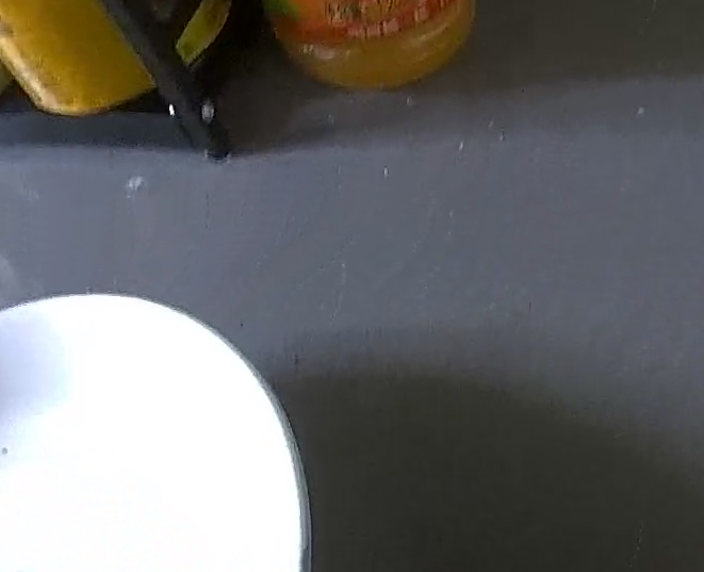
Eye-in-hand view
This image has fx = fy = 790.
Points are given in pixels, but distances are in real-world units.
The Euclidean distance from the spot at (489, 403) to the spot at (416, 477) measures 3.3 centimetres.
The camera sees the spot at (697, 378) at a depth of 23.2 centimetres.
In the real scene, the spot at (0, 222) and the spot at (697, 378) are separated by 29.4 centimetres, point to point.
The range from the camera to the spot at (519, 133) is 29.4 centimetres.
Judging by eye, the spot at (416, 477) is 23.6 centimetres from the camera.
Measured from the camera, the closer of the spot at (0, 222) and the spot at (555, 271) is the spot at (555, 271).
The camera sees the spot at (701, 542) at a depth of 20.7 centimetres.
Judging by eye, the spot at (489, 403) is 24.3 centimetres from the camera.
